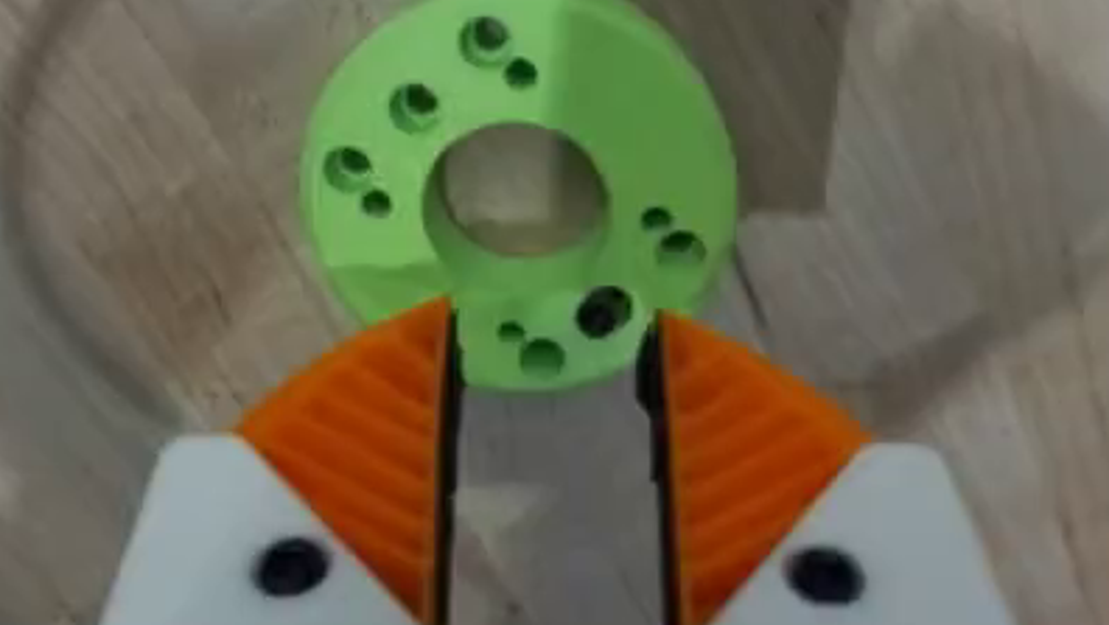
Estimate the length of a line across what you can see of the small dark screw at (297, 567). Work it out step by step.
Physical size ≈ 1.0 cm
Edges: (256, 567), (329, 567)
Size in the image = 329 − 256 = 73 px
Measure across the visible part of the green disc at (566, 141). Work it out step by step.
Physical size ≈ 9.0 cm
Edges: (363, 319), (677, 44)
Size in the image = √((677 − 363)² + (319 − 44)²) = 417 px
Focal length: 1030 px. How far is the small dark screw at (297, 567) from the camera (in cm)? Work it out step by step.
Depth = focal length × physical size ÷ size in the image = 1030 × 1.0 ÷ 73 = 14.1 cm
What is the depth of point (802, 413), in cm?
17.0
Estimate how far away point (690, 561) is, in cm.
14.5
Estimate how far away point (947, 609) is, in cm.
13.4
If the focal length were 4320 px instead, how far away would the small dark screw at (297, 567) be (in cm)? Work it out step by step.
Depth = focal length × physical size ÷ size in the image = 4320 × 1.0 ÷ 73 = 59.2 cm
